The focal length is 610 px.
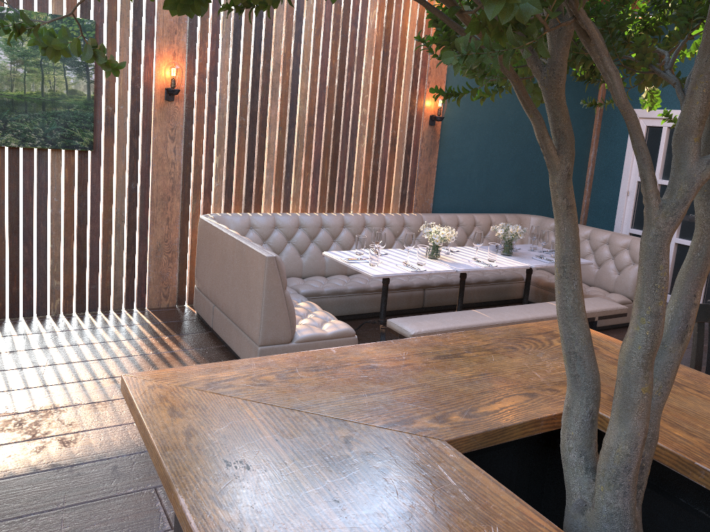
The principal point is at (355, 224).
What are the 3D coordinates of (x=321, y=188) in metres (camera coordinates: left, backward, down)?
(0.33, -5.99, -0.35)

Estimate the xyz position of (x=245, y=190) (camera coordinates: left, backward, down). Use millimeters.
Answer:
(997, -5603, -309)

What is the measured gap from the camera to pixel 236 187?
5.55 meters

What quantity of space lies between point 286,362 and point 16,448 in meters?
2.02

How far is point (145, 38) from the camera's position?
4.94 m

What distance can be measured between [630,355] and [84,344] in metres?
4.12

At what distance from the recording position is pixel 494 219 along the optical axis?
696 centimetres

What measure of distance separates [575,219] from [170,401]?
1081 millimetres

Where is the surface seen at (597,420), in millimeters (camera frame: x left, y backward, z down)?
(-553, -1399, 446)

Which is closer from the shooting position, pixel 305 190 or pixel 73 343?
pixel 73 343

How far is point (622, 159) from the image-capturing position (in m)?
7.60

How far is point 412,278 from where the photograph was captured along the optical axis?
5.95 metres

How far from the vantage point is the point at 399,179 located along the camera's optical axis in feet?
21.1

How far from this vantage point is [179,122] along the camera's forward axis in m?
5.19

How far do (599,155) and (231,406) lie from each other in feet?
24.1

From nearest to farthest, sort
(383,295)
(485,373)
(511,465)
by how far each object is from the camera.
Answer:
(485,373) → (511,465) → (383,295)

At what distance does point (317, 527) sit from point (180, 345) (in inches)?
145

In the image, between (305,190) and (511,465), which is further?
(305,190)

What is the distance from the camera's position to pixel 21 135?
15.0 ft

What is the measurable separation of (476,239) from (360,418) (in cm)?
386

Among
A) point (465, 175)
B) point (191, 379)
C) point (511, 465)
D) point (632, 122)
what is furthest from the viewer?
point (465, 175)

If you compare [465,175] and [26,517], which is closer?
[26,517]

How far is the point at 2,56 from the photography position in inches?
174
